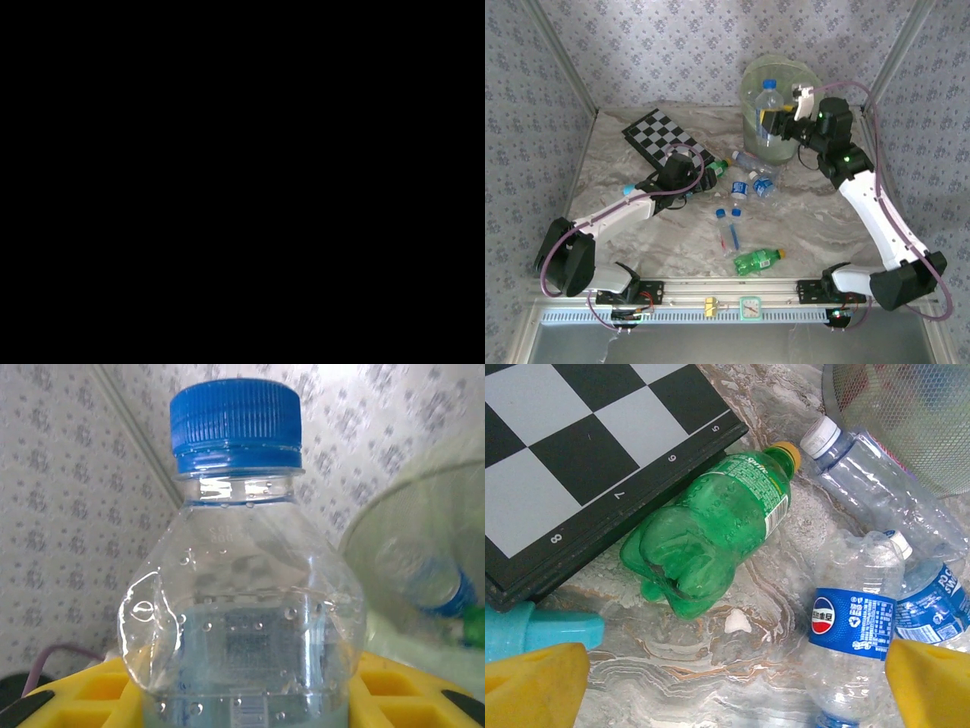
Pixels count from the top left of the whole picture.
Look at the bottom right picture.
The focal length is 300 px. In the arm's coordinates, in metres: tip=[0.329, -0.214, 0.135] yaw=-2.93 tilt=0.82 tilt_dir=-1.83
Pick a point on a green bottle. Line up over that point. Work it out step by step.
Green bottle: pixel (720, 519)
Where the gripper would land: (659, 642)
Offset right in the image: about 0.015 m
Offset up in the image: about 0.064 m
Image right, in the arm's axes = (cos(yaw), sin(yaw)) = (cos(-2.93), sin(-2.93)) = (-0.978, -0.210)
Image up, in the arm's axes = (-sin(yaw), cos(yaw)) = (0.210, -0.978)
Move = offset right * image right + offset up * image up = 0.015 * (-0.978, -0.210) + 0.064 * (0.210, -0.978) = (-0.001, -0.066) m
Goal = tip + move = (0.329, -0.214) + (-0.001, -0.066) = (0.328, -0.280) m
Length of the move = sqrt((-0.001)^2 + (-0.066)^2) = 0.066 m
Already lined up (within 0.02 m)? 0.066 >= 0.02, so no
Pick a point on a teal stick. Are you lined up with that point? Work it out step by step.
Teal stick: pixel (538, 631)
Where the gripper would land: (659, 642)
Offset right in the image: about -0.066 m
Offset up in the image: about 0.007 m
Image right, in the arm's axes = (cos(yaw), sin(yaw)) = (cos(-2.93), sin(-2.93)) = (-0.978, -0.210)
Image up, in the arm's axes = (-sin(yaw), cos(yaw)) = (0.210, -0.978)
Move = offset right * image right + offset up * image up = -0.066 * (-0.978, -0.210) + 0.007 * (0.210, -0.978) = (0.066, 0.007) m
Goal = tip + move = (0.329, -0.214) + (0.066, 0.007) = (0.395, -0.207) m
Length of the move = sqrt(0.066^2 + 0.007^2) = 0.066 m
Lined up (within 0.02 m)? 0.066 >= 0.02, so no
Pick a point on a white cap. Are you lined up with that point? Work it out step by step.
White cap: pixel (821, 438)
Where the gripper would land: (659, 642)
Offset right in the image: about 0.112 m
Offset up in the image: about 0.157 m
Image right, in the arm's axes = (cos(yaw), sin(yaw)) = (cos(-2.93), sin(-2.93)) = (-0.978, -0.210)
Image up, in the arm's axes = (-sin(yaw), cos(yaw)) = (0.210, -0.978)
Move = offset right * image right + offset up * image up = 0.112 * (-0.978, -0.210) + 0.157 * (0.210, -0.978) = (-0.077, -0.177) m
Goal = tip + move = (0.329, -0.214) + (-0.077, -0.177) = (0.252, -0.391) m
Length of the move = sqrt((-0.077)^2 + (-0.177)^2) = 0.193 m
Lined up (within 0.02 m)? 0.193 >= 0.02, so no
